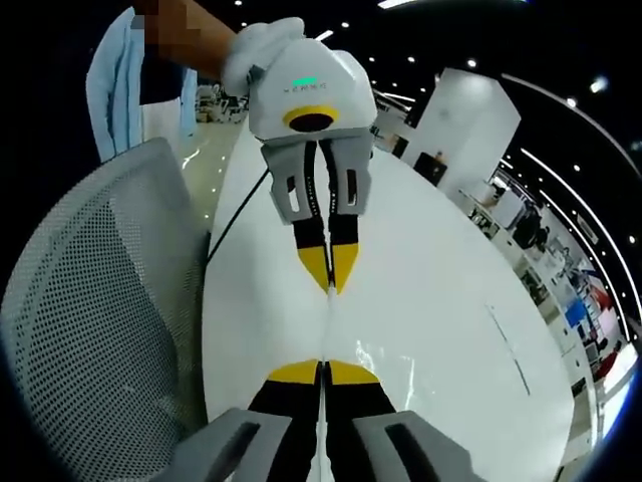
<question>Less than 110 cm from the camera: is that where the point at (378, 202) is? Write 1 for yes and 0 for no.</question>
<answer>1</answer>
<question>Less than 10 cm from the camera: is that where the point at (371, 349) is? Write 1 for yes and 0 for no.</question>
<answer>0</answer>
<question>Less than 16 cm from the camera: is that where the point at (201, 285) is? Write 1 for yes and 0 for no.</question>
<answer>0</answer>
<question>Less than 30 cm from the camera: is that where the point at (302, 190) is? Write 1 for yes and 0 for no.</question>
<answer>1</answer>
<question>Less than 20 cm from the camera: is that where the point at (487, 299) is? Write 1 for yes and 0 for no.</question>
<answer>0</answer>
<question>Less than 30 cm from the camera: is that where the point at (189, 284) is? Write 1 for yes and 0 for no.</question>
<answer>1</answer>
